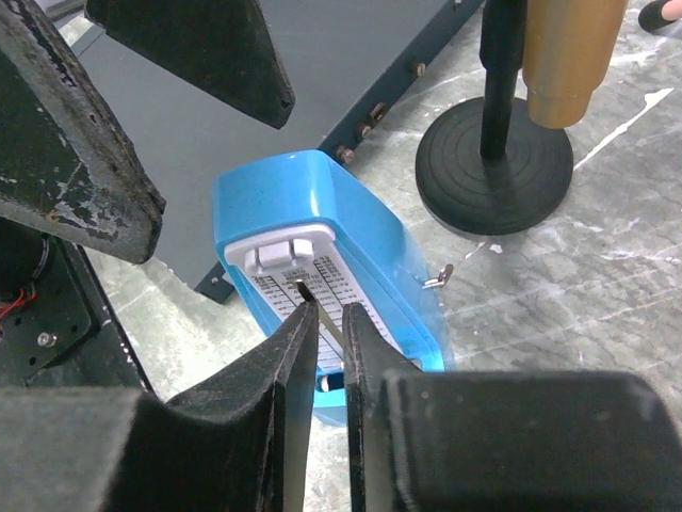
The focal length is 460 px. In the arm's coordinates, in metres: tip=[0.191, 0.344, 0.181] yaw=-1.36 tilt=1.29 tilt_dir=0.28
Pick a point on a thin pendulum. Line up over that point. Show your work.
Thin pendulum: pixel (304, 288)
Where the gripper would land: (403, 384)
Error right in the image ~ -0.009 m
Error up in the image ~ 0.008 m
Image right, in the arm's axes = (cos(yaw), sin(yaw)) = (cos(-1.36), sin(-1.36)) = (0.209, -0.978)
Image up, in the arm's axes = (-sin(yaw), cos(yaw)) = (0.978, 0.209)
Move = error right * image right + error up * image up = -0.009 * (0.209, -0.978) + 0.008 * (0.978, 0.209) = (0.006, 0.010) m
Target = tip + move = (0.191, 0.344) + (0.006, 0.010) = (0.197, 0.354) m
Distance to move = sqrt(0.006**2 + 0.010**2) = 0.012 m
Lined up already (within 0.02 m)? 0.012 < 0.02, so yes
